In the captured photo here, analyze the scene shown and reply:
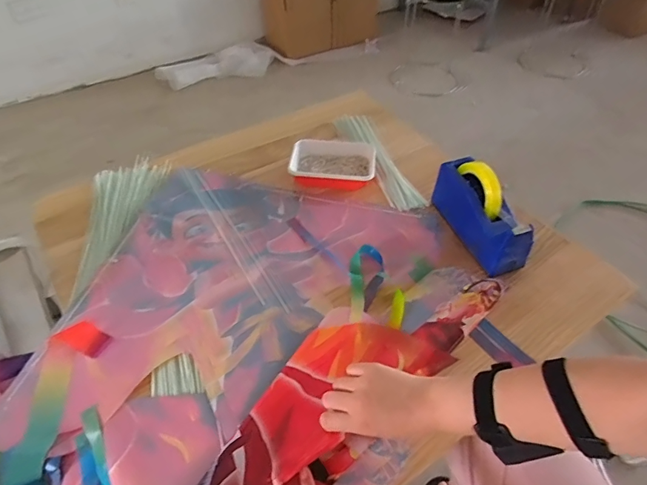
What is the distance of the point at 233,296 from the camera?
0.659m

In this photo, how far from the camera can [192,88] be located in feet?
6.924

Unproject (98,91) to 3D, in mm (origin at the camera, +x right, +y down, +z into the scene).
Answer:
(-1069, -721, 2084)

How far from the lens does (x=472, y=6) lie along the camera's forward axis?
2263 mm

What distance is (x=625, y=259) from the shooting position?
4.331 feet

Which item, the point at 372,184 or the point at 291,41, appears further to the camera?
the point at 291,41

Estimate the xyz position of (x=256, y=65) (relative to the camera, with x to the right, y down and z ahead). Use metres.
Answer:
(-0.345, -0.925, 2.250)

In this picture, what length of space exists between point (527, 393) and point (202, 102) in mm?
2111

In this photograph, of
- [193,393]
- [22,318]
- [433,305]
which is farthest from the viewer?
[22,318]

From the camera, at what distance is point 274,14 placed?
2.321 metres

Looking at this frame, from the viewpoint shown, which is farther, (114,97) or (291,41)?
(291,41)

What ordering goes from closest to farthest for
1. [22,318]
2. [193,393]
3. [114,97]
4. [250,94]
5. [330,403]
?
[330,403]
[193,393]
[22,318]
[114,97]
[250,94]

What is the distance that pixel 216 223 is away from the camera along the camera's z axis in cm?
77.3

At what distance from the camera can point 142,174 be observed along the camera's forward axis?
2.861ft

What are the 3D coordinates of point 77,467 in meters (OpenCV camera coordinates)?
(-0.302, 0.277, 0.539)

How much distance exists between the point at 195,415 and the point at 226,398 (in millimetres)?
42

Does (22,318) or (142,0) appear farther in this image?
(142,0)

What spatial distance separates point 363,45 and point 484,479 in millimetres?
2425

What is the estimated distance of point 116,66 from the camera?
2.357 meters

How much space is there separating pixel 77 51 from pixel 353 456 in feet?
8.480

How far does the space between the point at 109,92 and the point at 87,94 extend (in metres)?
0.102

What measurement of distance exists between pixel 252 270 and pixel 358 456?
0.325m

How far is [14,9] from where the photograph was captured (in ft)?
7.150
